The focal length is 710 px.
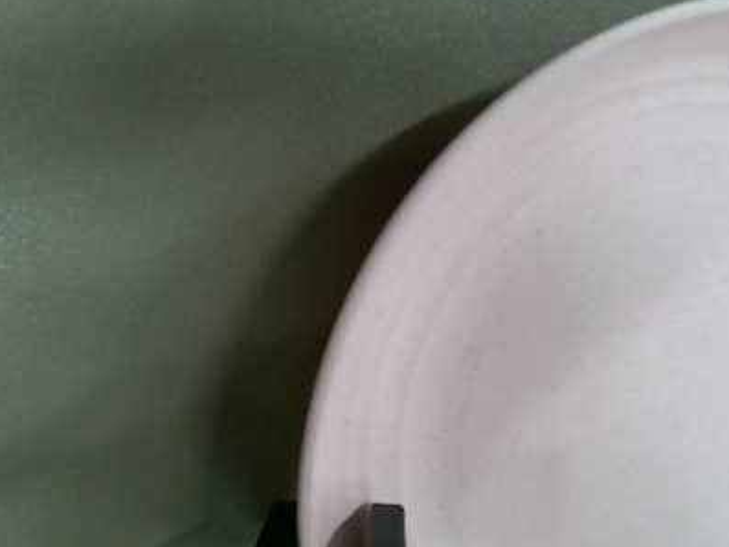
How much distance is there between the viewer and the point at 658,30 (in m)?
0.138

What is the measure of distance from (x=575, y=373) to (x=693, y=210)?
47 mm

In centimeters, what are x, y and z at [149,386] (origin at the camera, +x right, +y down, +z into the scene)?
(-4.6, 2.4, 15.1)

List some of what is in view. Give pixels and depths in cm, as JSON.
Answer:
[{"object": "pink plate", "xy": [669, 353], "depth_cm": 17.2}]

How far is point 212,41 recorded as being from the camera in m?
0.143

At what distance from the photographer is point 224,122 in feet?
0.481

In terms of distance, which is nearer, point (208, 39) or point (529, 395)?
point (208, 39)

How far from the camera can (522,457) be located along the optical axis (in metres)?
0.166

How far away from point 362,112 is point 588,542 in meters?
0.118

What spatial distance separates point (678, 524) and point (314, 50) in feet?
0.486

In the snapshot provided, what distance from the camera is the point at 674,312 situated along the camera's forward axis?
0.170 m

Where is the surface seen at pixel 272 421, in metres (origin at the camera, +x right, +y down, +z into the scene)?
(-0.021, 0.033, 0.159)

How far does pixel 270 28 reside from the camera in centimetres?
14.6

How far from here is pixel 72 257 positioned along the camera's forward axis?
0.143 metres

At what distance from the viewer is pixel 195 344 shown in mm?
152

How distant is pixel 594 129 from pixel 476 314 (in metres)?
0.047
